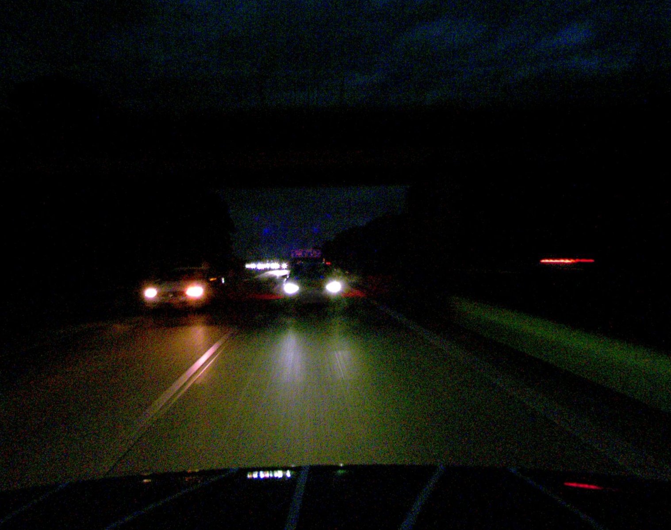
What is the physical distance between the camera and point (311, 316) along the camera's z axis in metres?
11.2

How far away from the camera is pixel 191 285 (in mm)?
13110

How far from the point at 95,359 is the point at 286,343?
11.5 feet

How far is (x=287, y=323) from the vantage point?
10.5 metres

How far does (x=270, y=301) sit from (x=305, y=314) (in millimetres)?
4752

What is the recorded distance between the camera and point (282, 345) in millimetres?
7868

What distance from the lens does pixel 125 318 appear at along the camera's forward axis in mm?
12194

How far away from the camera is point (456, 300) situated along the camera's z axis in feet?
31.0

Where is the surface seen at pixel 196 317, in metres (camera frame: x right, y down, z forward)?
(-4.32, 1.62, 12.23)

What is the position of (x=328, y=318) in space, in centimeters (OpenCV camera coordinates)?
(-19, 146, 1111)

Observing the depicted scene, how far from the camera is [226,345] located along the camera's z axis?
7.94 meters

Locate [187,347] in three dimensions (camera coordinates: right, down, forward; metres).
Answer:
(-2.95, 1.64, 7.83)

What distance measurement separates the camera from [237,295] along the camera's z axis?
19.4 meters

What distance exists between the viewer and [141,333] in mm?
9437

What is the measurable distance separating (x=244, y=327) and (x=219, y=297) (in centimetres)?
533

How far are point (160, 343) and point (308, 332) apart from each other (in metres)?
3.18

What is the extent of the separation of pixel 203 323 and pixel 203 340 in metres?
2.55

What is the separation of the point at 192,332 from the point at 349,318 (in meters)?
4.04
